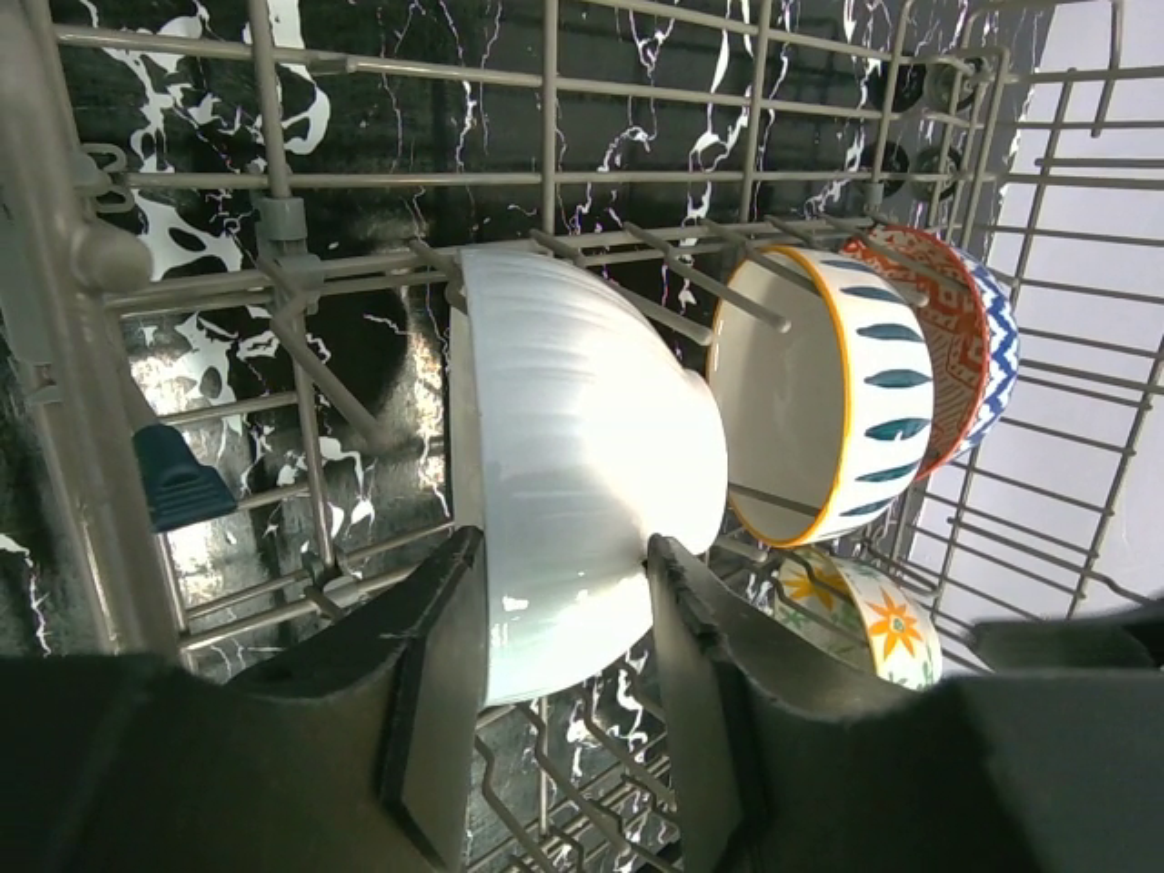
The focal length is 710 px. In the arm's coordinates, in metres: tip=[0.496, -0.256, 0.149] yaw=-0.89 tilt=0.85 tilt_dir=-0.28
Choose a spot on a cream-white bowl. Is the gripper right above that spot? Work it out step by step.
Cream-white bowl: at (573, 491)
Spot straight below the gripper: (575, 535)
Offset right in the image: about -0.003 m
Offset up in the image: about 0.013 m
Image right, in the arm's axes = (cos(yaw), sin(yaw)) = (cos(-0.89), sin(-0.89)) = (0.629, -0.777)
Image up, in the arm's axes = (-sin(yaw), cos(yaw)) = (0.777, 0.629)
Move = offset right * image right + offset up * image up = -0.003 * (0.629, -0.777) + 0.013 * (0.777, 0.629) = (0.008, 0.011) m
Goal = tip + move = (0.496, -0.256) + (0.008, 0.011) = (0.504, -0.245) m
Length of the move = sqrt(0.008^2 + 0.011^2) = 0.014 m
Lined up (within 0.02 m)? 0.014 < 0.02, so yes
